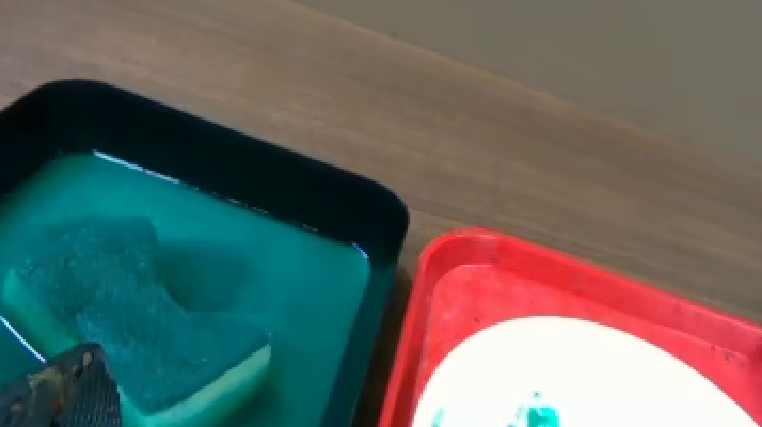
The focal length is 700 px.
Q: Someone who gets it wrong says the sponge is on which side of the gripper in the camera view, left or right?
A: Right
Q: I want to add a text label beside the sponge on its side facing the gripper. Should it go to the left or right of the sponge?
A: Right
